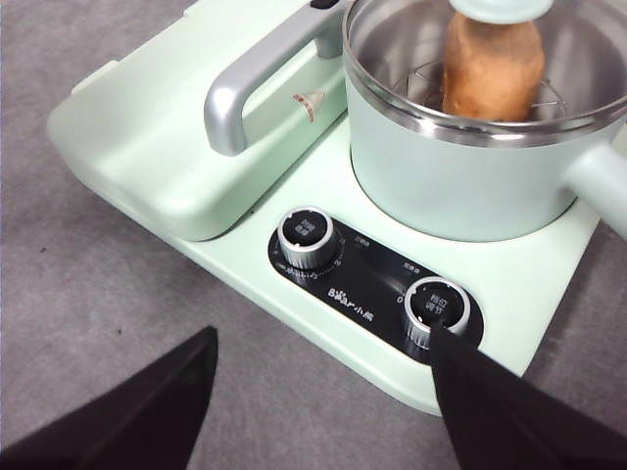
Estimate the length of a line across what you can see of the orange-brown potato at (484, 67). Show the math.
Real size ≈ 5.5 cm
Edge pixels: (443, 62), (542, 75)
Apparent size = √((542 - 443)² + (75 - 62)²) = 100 px
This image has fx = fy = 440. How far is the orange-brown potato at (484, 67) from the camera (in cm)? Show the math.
Distance from the camera = focal length × real size / apparent size = 440 × 5.5 / 100 = 24.2 cm
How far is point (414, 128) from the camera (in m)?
0.210
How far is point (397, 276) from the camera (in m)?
0.255
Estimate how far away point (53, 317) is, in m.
0.324
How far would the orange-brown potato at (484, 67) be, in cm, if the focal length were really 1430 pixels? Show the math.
Distance from the camera = focal length × real size / apparent size = 1430 × 5.5 / 100 = 78.7 cm
